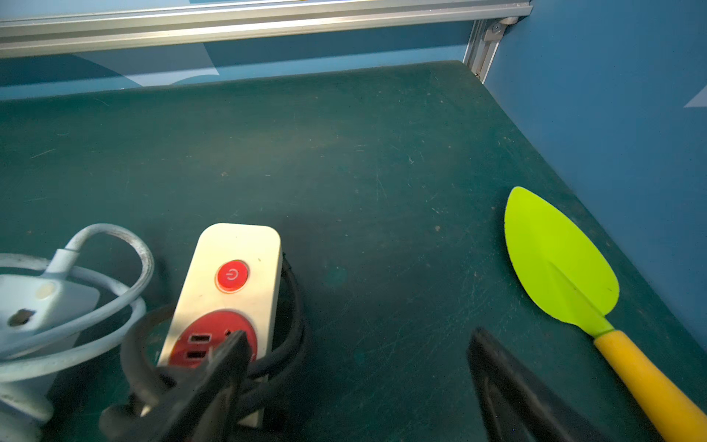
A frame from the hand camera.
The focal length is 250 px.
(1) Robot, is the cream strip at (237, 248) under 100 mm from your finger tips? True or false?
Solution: true
